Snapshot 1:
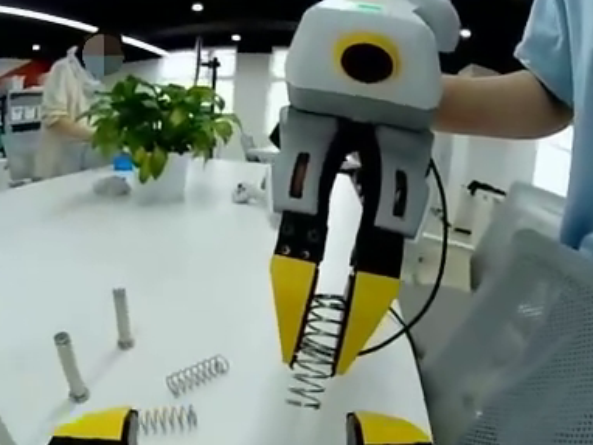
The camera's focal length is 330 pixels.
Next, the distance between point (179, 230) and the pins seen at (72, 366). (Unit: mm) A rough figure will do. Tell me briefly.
Best guess: 426 mm.
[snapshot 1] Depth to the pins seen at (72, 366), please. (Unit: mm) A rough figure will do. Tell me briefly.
About 167 mm from the camera.
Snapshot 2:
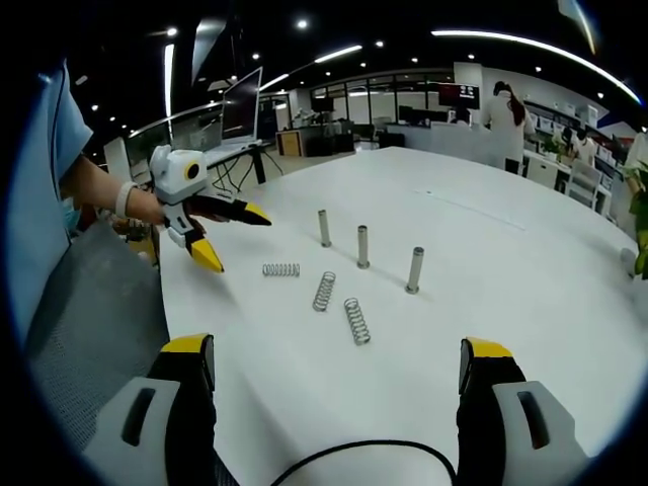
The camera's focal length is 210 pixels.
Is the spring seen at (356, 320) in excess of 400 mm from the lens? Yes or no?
No.
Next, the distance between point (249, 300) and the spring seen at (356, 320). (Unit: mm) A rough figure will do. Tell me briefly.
They're about 136 mm apart.
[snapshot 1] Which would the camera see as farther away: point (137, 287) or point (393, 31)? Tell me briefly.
That would be point (137, 287).
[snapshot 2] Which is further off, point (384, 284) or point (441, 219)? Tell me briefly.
Point (441, 219).
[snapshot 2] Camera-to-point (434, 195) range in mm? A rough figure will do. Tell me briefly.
Point (434, 195) sits about 470 mm away.
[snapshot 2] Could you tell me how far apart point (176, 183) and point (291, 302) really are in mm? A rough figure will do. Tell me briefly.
215 mm or so.
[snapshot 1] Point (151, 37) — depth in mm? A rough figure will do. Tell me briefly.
I'd estimate 4550 mm.
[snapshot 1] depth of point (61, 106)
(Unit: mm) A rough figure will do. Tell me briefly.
Roughly 1126 mm.
